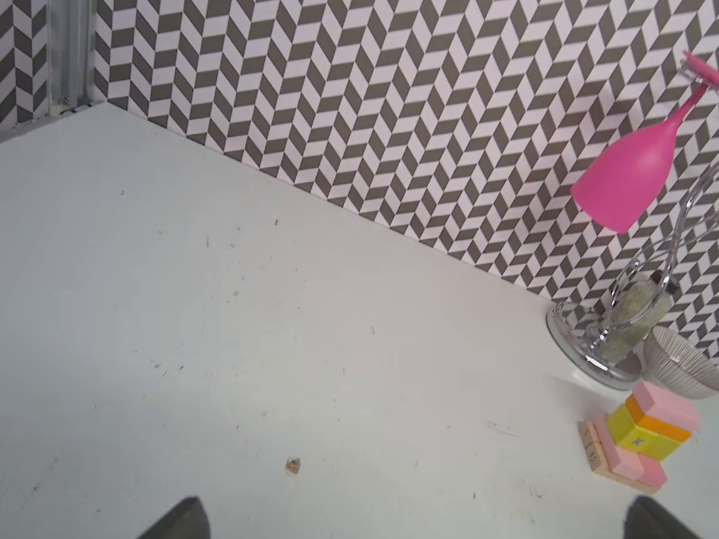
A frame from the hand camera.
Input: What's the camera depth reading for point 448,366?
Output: Roughly 430 mm.
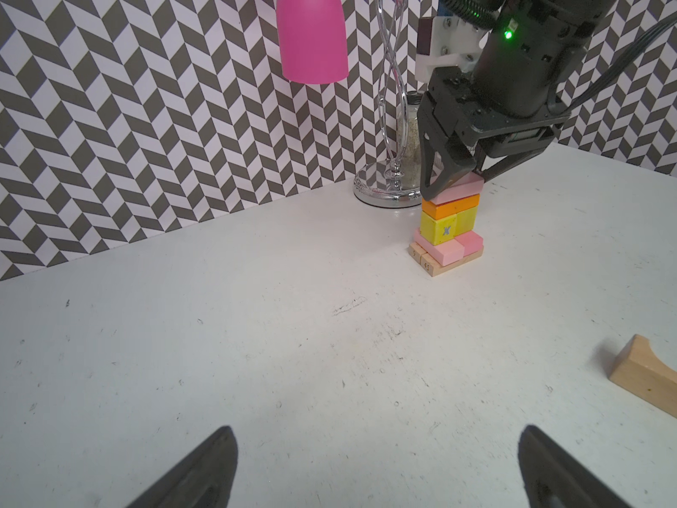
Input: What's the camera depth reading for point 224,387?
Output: Roughly 248 mm.
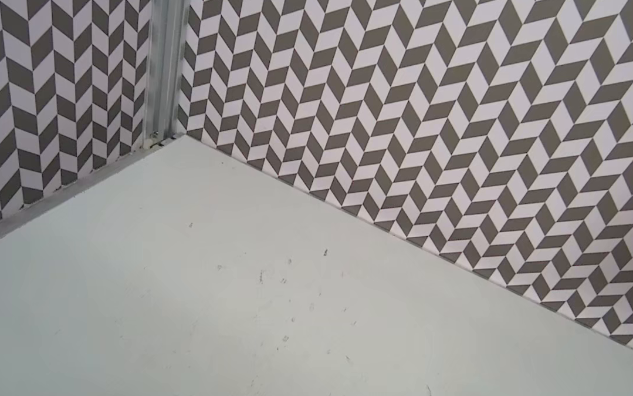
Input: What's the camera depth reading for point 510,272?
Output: Roughly 540 mm.
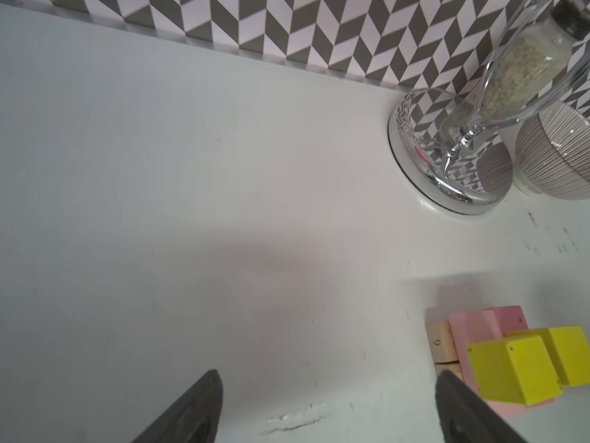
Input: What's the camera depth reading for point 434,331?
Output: Roughly 166 mm.
